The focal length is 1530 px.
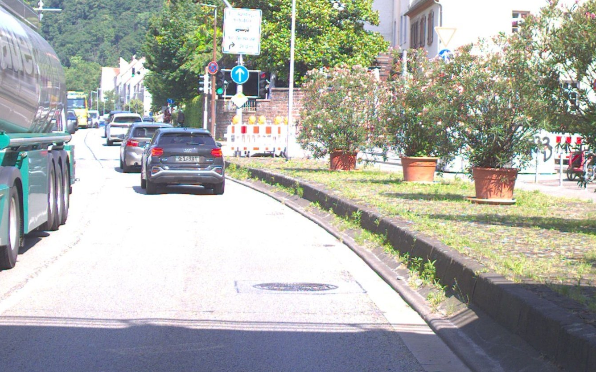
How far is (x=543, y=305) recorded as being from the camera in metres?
10.2

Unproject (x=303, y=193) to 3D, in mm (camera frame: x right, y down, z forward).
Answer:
(123, 156, 32589)

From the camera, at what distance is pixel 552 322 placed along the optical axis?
31.9ft

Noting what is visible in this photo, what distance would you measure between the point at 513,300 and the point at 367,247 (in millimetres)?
8909

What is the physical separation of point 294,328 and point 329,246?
326 inches

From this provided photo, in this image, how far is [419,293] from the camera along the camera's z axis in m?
14.5

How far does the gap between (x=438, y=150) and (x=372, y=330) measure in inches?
769

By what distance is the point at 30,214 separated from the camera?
17.5 metres

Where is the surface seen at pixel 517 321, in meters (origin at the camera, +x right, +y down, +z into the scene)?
(1.56, 0.95, 10.84)

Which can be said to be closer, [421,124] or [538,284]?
[538,284]

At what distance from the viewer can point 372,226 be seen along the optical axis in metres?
22.3

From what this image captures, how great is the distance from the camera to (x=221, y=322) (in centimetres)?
1259

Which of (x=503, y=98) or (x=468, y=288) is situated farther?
(x=503, y=98)

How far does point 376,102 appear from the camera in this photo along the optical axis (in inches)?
1478

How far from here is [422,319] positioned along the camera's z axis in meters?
12.8

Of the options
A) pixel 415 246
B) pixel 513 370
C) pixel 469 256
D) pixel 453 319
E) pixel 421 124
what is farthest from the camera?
pixel 421 124

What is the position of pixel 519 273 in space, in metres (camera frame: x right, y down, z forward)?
(1.80, 0.70, 12.38)

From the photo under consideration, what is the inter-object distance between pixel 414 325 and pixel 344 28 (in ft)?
199

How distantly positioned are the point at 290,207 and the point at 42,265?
1271 centimetres

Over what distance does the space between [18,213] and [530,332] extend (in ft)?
24.9

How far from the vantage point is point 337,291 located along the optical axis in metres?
15.0

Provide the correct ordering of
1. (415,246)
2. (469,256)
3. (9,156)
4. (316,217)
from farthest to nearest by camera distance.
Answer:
(316,217), (415,246), (9,156), (469,256)
